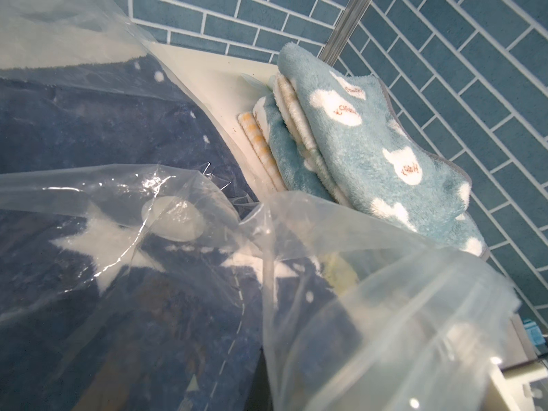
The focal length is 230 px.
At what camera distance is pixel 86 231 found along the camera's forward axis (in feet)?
0.588

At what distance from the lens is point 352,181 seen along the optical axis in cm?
26.7

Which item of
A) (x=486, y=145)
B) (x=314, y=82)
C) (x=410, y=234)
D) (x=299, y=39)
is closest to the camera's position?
(x=410, y=234)

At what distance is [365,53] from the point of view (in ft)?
1.935

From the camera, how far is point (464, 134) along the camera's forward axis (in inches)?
18.48

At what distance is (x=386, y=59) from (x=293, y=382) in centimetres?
66.6

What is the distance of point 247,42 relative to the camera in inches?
20.34

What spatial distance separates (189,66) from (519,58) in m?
0.561

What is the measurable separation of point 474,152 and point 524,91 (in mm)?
108

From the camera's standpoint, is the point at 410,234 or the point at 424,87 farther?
the point at 424,87

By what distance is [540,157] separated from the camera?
0.397 metres

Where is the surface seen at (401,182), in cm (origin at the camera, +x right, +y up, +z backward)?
(16.2, 2.7, -29.0)

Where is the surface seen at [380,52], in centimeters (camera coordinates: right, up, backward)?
(25.5, 34.0, -56.4)

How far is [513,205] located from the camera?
1.418 ft

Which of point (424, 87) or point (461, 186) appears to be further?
point (424, 87)

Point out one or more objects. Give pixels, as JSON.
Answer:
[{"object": "round valve", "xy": [172, 222]}]

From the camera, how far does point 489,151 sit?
0.445m

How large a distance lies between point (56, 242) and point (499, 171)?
65.6 centimetres
